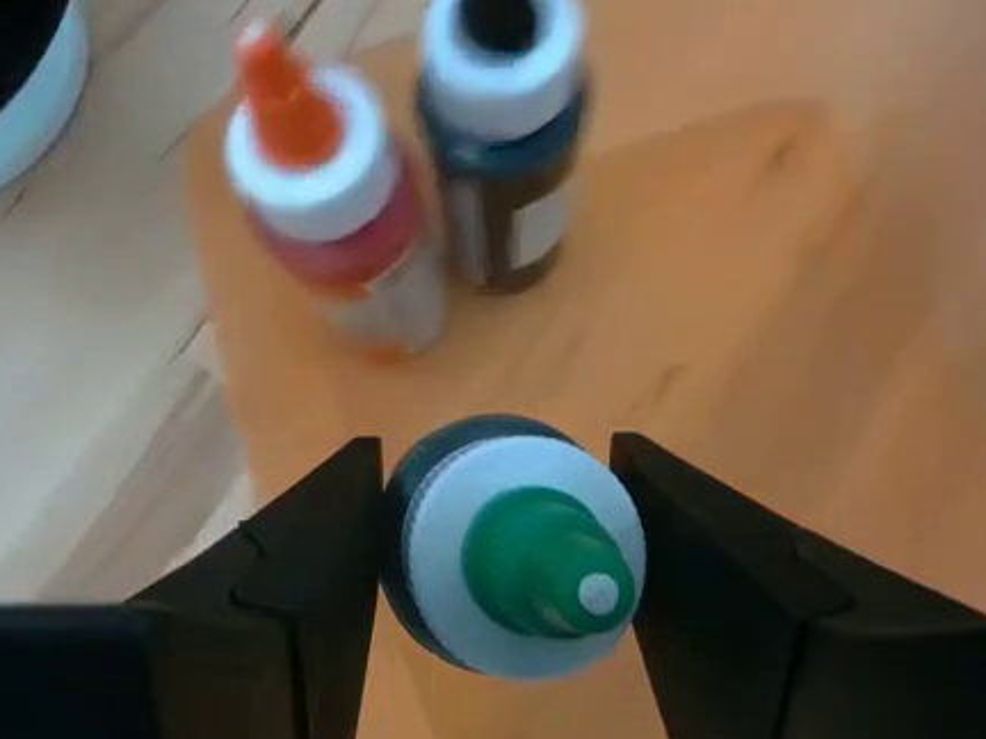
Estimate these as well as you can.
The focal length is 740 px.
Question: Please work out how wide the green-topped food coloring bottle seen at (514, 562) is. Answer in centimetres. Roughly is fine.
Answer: Roughly 3 centimetres

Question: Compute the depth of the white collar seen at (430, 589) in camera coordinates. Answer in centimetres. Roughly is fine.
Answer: Roughly 8 centimetres

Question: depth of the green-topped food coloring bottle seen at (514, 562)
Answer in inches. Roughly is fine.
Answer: Roughly 3 inches

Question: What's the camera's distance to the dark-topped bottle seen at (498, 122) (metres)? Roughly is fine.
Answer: Roughly 0.13 metres

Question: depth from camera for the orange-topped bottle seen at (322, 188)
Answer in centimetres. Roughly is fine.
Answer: Roughly 12 centimetres

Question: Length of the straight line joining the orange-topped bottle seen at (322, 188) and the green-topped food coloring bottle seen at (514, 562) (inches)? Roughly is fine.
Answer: Roughly 3 inches

